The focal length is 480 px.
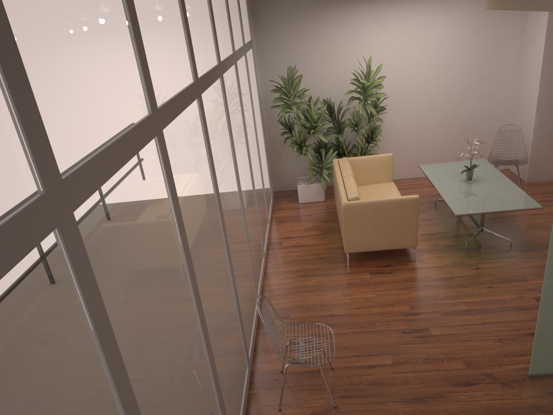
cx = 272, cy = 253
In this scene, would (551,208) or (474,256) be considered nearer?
(474,256)

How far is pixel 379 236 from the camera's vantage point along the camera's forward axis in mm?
5550

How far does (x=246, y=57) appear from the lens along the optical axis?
587cm

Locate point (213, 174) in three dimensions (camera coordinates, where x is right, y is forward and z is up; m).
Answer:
(-0.42, 3.35, 0.56)

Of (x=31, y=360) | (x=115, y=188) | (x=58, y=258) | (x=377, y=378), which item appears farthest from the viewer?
(x=377, y=378)

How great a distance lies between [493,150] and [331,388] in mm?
5757

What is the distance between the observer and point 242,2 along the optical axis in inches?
237

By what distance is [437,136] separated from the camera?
7.81 metres

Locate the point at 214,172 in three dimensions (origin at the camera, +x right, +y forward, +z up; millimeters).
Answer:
(-415, 3395, 578)

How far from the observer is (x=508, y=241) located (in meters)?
5.79

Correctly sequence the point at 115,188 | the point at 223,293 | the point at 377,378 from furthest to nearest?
the point at 377,378 > the point at 223,293 > the point at 115,188

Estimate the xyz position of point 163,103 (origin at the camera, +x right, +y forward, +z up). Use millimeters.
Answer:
(-540, 2350, 741)

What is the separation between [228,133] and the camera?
4162mm

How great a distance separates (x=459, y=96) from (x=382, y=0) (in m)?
1.88

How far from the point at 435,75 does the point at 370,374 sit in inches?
209

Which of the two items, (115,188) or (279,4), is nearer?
(115,188)

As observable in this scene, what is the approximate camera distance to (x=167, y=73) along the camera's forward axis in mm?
2458

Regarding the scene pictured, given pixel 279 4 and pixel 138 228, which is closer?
pixel 138 228

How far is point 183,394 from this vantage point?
229 centimetres

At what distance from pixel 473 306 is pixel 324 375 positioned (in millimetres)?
1932

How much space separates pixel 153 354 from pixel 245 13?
5552 millimetres

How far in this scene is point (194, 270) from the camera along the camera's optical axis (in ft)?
8.75

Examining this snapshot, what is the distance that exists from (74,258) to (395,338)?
3.59 metres
